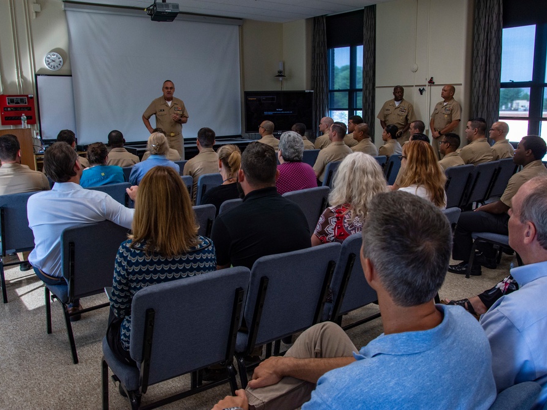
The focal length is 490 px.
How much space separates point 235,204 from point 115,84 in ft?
21.4

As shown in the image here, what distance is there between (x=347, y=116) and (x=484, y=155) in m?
4.99

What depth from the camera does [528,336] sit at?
1.31 metres

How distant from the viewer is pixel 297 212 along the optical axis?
8.47ft

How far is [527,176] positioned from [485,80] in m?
4.46

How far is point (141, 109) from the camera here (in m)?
9.28

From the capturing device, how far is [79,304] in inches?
138

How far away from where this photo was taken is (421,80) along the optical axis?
861 centimetres

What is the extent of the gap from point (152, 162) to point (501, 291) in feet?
10.8

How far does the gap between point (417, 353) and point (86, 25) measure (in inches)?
348

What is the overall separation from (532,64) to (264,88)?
5528 mm

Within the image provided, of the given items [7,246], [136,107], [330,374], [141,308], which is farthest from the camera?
[136,107]

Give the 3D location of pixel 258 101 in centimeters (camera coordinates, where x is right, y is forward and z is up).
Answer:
(-31, 1022, 218)

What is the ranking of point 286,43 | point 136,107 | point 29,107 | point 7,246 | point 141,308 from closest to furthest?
point 141,308 < point 7,246 < point 29,107 < point 136,107 < point 286,43

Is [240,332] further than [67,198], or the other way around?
[67,198]

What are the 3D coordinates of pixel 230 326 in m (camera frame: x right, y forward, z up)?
(-0.19, 2.12, -0.53)

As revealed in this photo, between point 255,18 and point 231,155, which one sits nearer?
point 231,155

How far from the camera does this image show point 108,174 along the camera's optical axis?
4413 millimetres

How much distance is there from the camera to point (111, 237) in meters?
2.88

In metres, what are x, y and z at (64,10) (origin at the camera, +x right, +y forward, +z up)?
(-3.49, 8.17, 3.25)

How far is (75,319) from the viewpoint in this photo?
3.45m

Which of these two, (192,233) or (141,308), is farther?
(192,233)

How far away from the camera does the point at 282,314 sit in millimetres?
2328
